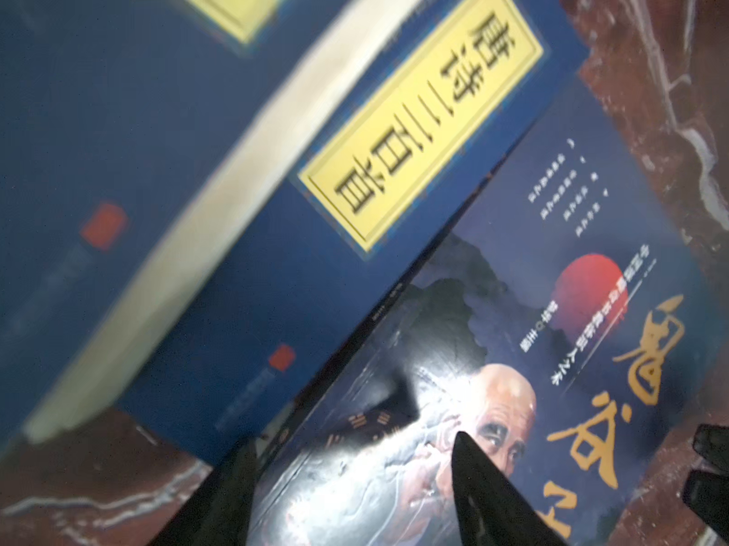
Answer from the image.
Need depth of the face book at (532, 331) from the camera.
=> approx. 0.116 metres
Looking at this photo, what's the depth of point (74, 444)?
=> approx. 0.088 metres
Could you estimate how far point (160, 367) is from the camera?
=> approx. 0.082 metres
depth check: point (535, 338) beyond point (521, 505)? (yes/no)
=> yes
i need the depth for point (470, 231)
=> approx. 0.106 metres
